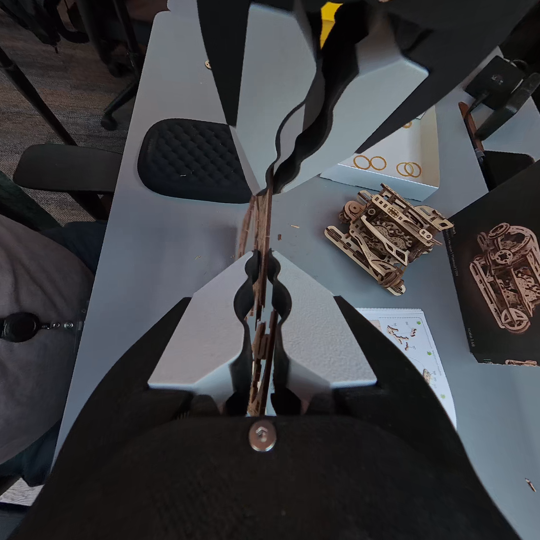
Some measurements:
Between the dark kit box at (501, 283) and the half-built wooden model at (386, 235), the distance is 138 mm.
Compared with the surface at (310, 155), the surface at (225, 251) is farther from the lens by 191 mm.
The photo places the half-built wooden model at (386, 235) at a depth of 277 mm.
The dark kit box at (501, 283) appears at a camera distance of 270 mm.
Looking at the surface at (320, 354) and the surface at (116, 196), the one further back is the surface at (116, 196).
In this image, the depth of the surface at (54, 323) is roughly 278 mm.
